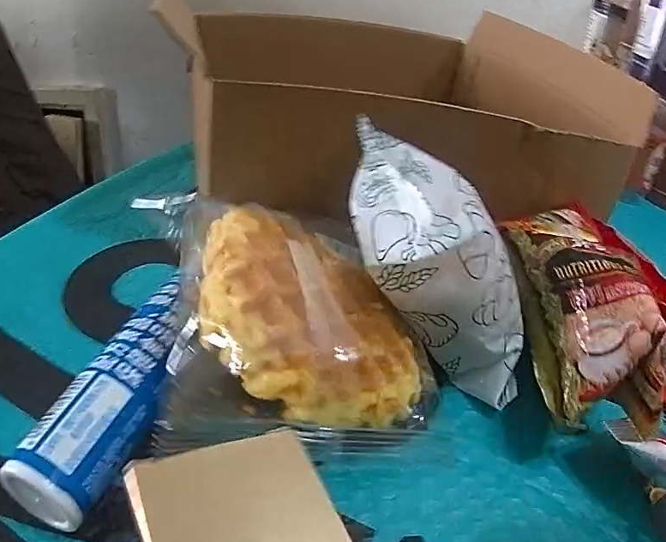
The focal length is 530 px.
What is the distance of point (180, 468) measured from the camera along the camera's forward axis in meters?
0.089

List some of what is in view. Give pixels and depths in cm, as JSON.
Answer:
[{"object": "open cardboard box", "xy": [401, 127], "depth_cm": 21.6}, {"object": "white pouch", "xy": [435, 255], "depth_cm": 16.9}, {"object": "cereal packet", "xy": [598, 316], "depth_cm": 17.7}, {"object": "blue tube", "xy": [101, 401], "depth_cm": 13.4}, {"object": "wrapped waffle", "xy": [307, 333], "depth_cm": 14.6}]

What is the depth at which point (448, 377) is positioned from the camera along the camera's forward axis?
19.9 centimetres

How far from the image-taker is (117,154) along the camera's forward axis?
86.8cm

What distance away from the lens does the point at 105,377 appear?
0.141m

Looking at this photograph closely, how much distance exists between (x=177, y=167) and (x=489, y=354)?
22.5 cm

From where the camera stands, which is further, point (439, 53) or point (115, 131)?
point (115, 131)

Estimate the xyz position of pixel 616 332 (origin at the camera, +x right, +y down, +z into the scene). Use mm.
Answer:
(103, 16, 171)

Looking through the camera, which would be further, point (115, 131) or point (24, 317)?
point (115, 131)

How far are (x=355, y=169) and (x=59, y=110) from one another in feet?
2.655

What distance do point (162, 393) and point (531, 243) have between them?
0.160 metres

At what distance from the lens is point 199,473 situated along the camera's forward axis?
89 mm

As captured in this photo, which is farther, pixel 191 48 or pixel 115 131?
pixel 115 131

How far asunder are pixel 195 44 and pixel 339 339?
14.3 centimetres

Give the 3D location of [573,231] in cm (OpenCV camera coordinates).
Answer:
(11.4, -2.4, 23.4)

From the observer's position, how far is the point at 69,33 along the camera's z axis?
755 millimetres

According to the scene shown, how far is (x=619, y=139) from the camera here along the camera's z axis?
27.5 cm

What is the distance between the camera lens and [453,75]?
0.451 m
